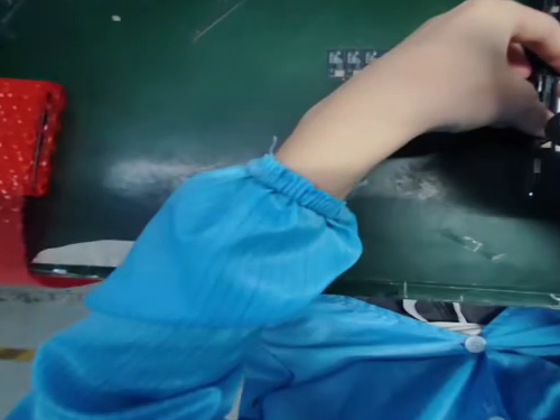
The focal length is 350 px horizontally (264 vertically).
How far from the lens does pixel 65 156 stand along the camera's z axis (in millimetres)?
268

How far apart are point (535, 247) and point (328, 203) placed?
0.157 meters

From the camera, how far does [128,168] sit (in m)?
0.261

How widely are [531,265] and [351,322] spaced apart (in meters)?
0.211

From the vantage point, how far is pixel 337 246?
0.174 meters

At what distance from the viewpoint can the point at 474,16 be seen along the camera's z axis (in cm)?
14.2

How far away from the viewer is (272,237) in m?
0.149

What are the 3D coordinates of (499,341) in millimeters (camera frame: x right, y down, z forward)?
(212, 168, 313)

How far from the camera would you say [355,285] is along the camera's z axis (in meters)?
0.230

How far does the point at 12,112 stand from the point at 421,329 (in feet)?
1.328

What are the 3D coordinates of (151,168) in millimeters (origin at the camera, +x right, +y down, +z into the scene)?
(-87, -38, 259)

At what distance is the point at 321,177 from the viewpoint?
0.503ft

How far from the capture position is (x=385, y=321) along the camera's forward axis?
1.160 ft

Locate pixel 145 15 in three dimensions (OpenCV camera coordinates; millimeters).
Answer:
(-91, -177, 254)

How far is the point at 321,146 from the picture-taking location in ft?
0.494
